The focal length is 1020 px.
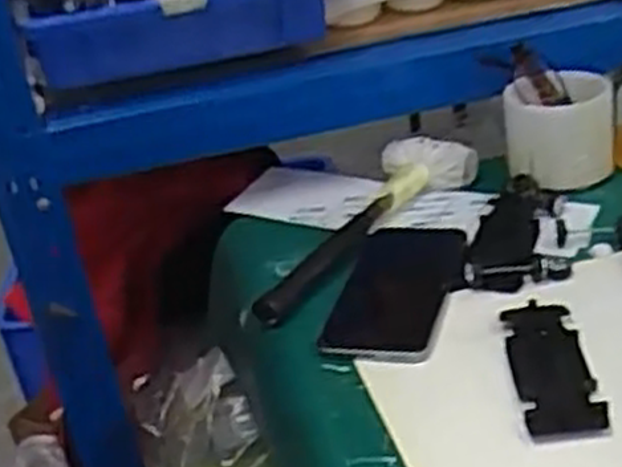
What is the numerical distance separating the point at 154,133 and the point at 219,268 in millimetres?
138

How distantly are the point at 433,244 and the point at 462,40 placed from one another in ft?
0.657

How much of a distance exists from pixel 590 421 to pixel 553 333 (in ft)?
0.293

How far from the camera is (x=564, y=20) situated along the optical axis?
2.947 feet

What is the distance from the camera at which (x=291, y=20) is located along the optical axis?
0.836 meters

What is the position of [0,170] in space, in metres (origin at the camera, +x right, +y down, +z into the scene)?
(-0.234, -0.047, 0.806)

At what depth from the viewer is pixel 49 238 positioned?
2.747ft

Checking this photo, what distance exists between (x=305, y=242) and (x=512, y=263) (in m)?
0.182

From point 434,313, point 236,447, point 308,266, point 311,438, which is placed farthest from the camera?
point 236,447

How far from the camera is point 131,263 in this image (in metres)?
1.093

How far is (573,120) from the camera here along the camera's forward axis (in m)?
0.807

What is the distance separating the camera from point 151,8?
31.36 inches

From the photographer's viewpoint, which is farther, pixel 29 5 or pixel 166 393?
pixel 166 393

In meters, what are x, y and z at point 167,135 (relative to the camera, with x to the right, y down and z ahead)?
(-0.112, -0.076, 0.822)

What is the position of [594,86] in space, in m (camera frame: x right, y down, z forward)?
(0.228, -0.118, 0.807)

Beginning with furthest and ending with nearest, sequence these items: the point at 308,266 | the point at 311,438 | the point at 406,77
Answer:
the point at 406,77, the point at 308,266, the point at 311,438

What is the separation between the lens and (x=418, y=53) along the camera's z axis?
857mm

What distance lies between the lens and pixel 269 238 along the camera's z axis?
84.4 cm

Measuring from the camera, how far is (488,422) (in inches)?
22.57

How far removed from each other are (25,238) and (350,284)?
28.2cm

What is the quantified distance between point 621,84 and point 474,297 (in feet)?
0.828

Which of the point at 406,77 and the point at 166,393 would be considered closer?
the point at 406,77

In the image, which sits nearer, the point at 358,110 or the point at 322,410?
the point at 322,410
